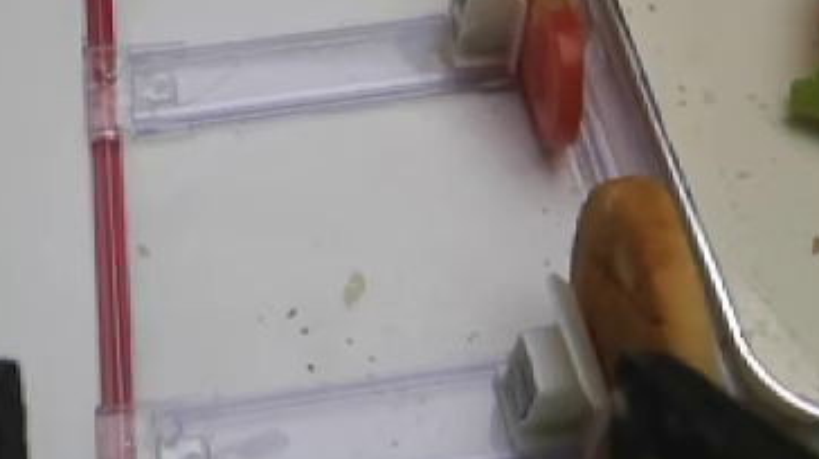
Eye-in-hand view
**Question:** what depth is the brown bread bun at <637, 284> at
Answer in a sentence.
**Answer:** The brown bread bun at <637, 284> sits about 10.6 inches away.

